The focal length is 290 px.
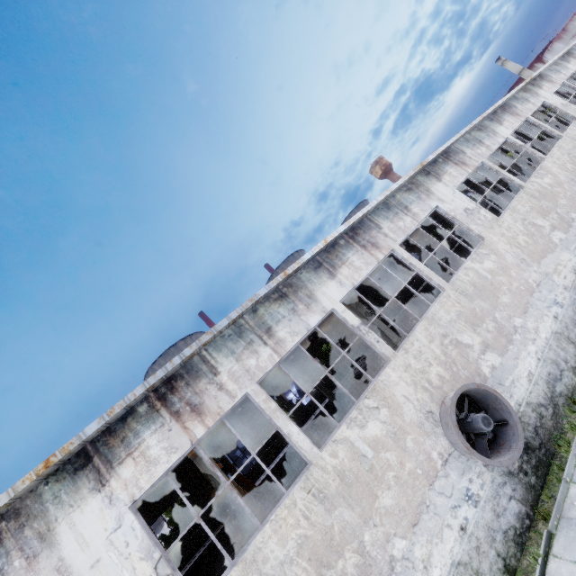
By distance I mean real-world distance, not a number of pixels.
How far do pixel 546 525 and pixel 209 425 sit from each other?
30.6ft

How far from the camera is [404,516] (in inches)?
297

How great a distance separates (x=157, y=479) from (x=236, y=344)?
3.91 meters

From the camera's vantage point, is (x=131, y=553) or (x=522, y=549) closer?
(x=131, y=553)

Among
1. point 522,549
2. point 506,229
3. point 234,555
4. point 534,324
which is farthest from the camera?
point 234,555

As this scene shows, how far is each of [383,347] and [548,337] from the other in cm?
690

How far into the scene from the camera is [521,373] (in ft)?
33.2

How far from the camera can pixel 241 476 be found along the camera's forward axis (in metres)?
18.9

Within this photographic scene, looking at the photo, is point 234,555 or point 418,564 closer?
point 418,564

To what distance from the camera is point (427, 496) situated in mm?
7848

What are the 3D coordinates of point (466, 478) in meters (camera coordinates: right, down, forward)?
(5.10, 5.43, 8.22)

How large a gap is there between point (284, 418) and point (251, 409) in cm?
1543

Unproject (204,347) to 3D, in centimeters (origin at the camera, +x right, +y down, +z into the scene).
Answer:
(-257, 185, 890)

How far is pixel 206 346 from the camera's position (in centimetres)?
892

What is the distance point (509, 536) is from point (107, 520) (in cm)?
1020

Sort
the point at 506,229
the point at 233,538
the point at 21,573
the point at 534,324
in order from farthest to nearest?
the point at 506,229
the point at 534,324
the point at 233,538
the point at 21,573

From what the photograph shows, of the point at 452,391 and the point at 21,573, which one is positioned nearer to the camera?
the point at 21,573

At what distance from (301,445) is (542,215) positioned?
1655cm

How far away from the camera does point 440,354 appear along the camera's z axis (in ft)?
32.9

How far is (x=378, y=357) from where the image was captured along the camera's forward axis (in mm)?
19406

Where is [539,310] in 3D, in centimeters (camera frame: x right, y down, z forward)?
(1022, 90, 1170)

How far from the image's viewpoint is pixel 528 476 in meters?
8.49

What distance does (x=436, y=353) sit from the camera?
10023mm
